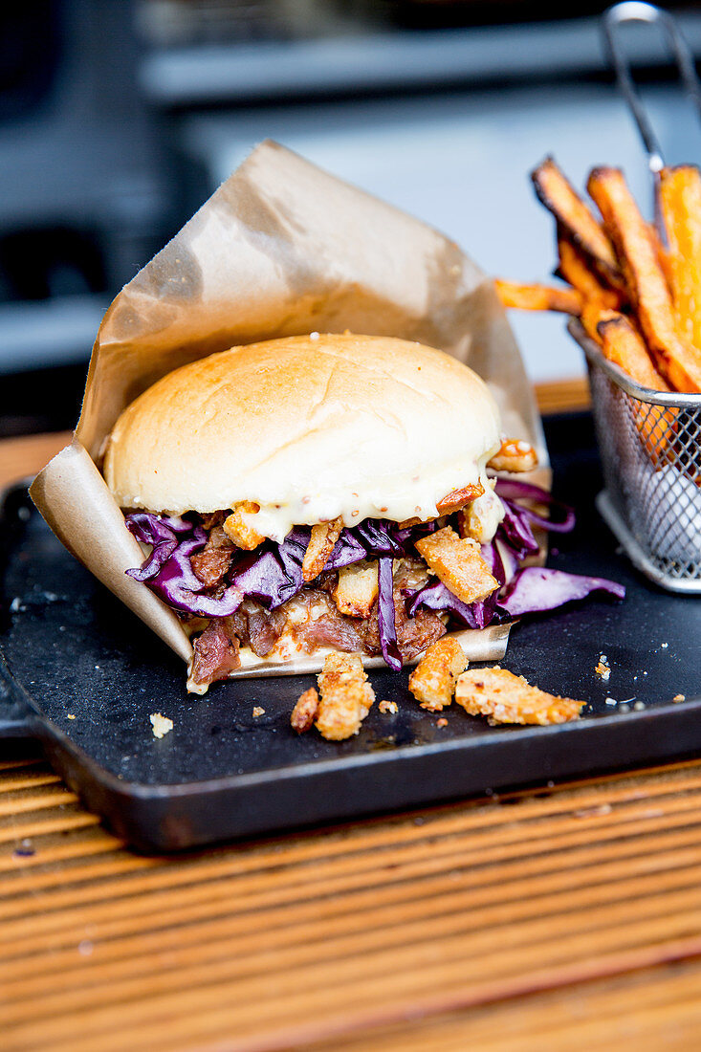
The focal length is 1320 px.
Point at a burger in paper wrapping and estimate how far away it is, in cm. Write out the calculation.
Pixel: (301, 437)
Opposite edges: (280, 672), (317, 171)
Span in the image = √((317 − 280)² + (672 − 171)²) = 502 px
Physical span ≈ 14.2 cm
Distance = focal length × physical span ÷ span in the image = 1320 × 14.2 ÷ 502 = 37.3 cm
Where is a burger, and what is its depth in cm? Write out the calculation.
Pixel: (317, 500)
Opposite edges: (113, 493), (533, 487)
Span in the image = √((533 − 113)² + (493 − 487)²) = 420 px
Physical span ≈ 11.7 cm
Distance = focal length × physical span ÷ span in the image = 1320 × 11.7 ÷ 420 = 36.8 cm
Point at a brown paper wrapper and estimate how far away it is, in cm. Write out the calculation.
Pixel: (270, 294)
Opposite edges: (30, 492), (433, 230)
Span in the image = √((433 − 30)² + (492 − 230)²) = 481 px
Physical span ≈ 14.7 cm
Distance = focal length × physical span ÷ span in the image = 1320 × 14.7 ÷ 481 = 40.3 cm
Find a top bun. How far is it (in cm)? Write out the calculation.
Pixel: (306, 433)
Opposite edges: (107, 449), (495, 418)
Span in the image = √((495 − 107)² + (449 − 418)²) = 389 px
Physical span ≈ 10.7 cm
Distance = focal length × physical span ÷ span in the image = 1320 × 10.7 ÷ 389 = 36.3 cm
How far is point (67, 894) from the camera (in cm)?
29.4
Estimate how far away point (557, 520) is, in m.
0.427
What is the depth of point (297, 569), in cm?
36.6
